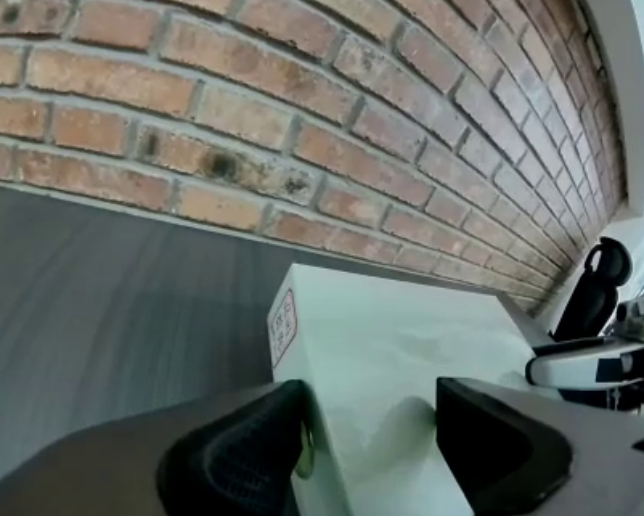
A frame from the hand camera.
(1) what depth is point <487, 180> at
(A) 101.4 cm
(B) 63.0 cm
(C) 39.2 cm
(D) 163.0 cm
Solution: C
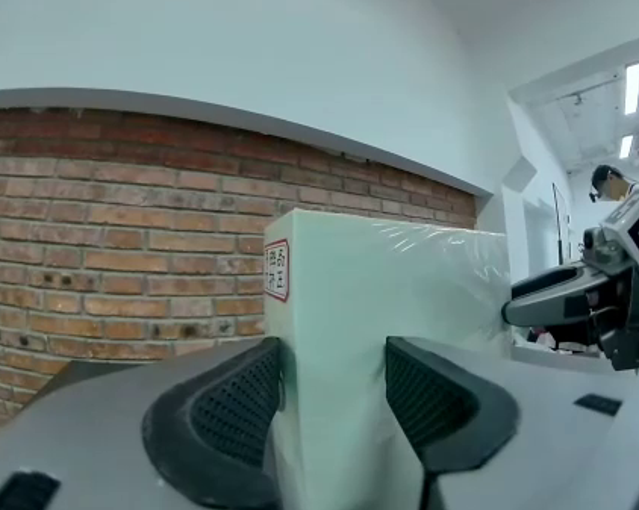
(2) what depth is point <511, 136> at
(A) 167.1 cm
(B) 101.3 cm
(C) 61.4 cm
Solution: B
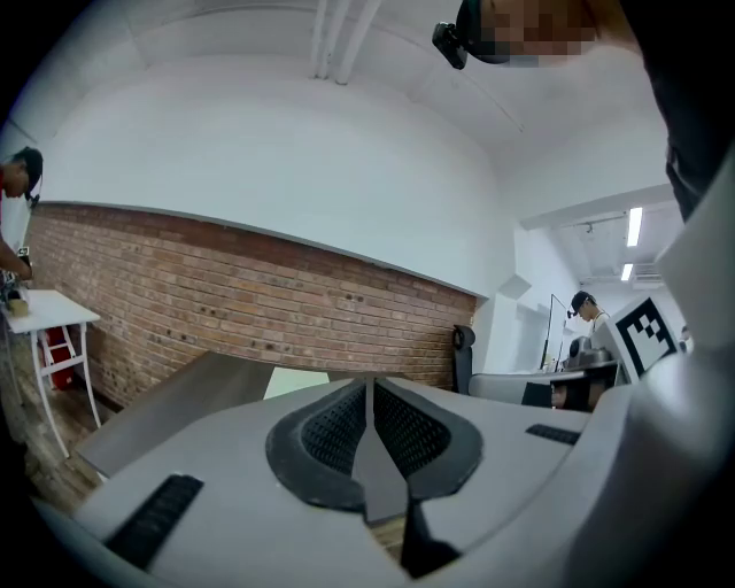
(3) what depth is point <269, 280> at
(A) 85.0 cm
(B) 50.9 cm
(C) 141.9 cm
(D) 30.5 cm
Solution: A
